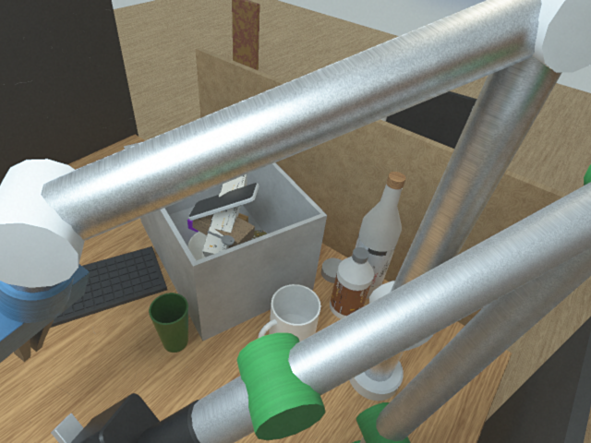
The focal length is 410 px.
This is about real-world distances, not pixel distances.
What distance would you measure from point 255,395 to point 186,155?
183 millimetres

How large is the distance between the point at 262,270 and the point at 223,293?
82mm

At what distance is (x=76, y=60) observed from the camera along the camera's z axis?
103.5 cm

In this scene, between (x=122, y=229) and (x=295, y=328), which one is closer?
(x=295, y=328)

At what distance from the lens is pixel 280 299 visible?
2.598 ft

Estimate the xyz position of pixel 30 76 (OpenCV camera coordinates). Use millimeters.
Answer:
(-636, -349, 964)

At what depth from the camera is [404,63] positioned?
1.022 feet

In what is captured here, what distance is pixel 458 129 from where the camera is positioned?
6.121 ft

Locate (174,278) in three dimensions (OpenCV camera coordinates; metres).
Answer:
(-0.252, 0.118, 0.839)

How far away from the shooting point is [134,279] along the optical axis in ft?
2.805

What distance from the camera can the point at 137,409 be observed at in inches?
13.77

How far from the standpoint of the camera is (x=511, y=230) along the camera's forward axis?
303mm

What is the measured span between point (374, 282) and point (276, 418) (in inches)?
23.97

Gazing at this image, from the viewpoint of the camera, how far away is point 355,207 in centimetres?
128.6

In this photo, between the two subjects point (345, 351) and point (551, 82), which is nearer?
point (345, 351)

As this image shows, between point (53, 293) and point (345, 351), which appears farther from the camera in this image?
point (53, 293)

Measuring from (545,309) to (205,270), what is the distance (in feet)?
1.538
